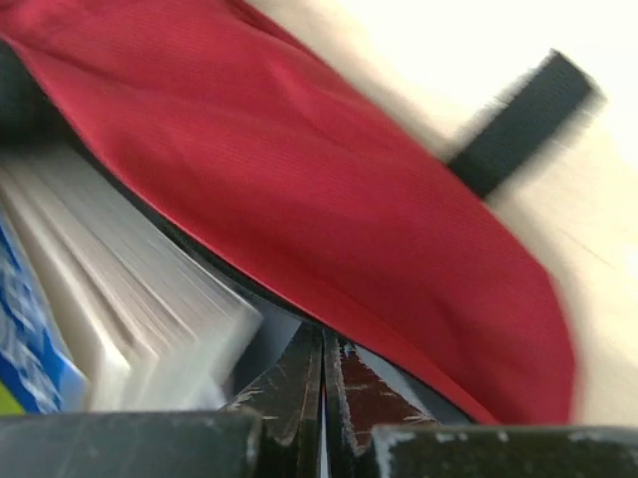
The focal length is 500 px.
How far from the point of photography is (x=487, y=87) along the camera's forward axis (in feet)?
0.58

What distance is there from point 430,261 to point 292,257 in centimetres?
4.7

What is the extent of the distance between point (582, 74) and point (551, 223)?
0.05m

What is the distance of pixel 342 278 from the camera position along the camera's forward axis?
14.6cm

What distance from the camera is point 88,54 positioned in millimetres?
133

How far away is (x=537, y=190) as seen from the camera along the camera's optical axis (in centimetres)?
17.2

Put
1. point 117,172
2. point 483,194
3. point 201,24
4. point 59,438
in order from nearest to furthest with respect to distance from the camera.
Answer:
point 59,438 → point 117,172 → point 201,24 → point 483,194

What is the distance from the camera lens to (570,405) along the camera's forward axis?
0.546ft

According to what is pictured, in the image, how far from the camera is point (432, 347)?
0.16 m

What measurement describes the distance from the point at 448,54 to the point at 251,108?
8.2 centimetres

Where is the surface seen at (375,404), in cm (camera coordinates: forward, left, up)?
(8.3, -1.0, -2.8)

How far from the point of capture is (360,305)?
147 mm

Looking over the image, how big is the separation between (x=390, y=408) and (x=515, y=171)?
0.400 ft

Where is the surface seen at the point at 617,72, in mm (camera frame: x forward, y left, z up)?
(156, -94, 52)

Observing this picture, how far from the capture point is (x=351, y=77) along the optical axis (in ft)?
0.67

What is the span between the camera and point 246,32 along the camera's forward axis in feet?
0.49

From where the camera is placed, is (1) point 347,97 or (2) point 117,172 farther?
(1) point 347,97

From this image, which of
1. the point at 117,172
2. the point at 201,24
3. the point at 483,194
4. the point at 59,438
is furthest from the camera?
the point at 483,194

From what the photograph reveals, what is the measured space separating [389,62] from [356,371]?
0.441 feet

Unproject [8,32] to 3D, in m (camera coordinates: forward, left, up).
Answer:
(0.129, 0.079, 0.052)

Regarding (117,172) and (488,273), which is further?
(488,273)

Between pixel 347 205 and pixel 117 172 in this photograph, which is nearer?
pixel 117 172

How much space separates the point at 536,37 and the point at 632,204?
6.4 cm
